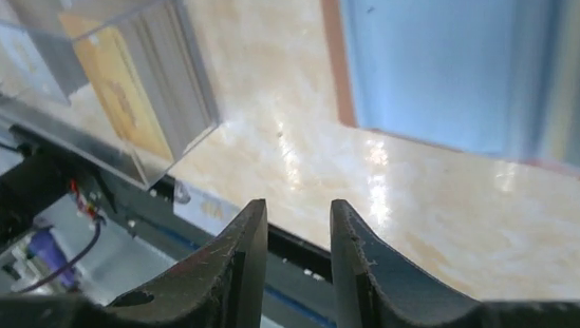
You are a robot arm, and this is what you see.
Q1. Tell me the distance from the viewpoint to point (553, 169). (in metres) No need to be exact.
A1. It's about 0.17m away.

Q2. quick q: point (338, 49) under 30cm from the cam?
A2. yes

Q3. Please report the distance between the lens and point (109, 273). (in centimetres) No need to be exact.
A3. Maybe 85cm.

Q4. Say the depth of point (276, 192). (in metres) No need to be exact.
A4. I'd estimate 0.31m.

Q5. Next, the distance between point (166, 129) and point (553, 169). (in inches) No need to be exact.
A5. It comes to 8in.

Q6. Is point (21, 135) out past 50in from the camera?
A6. no

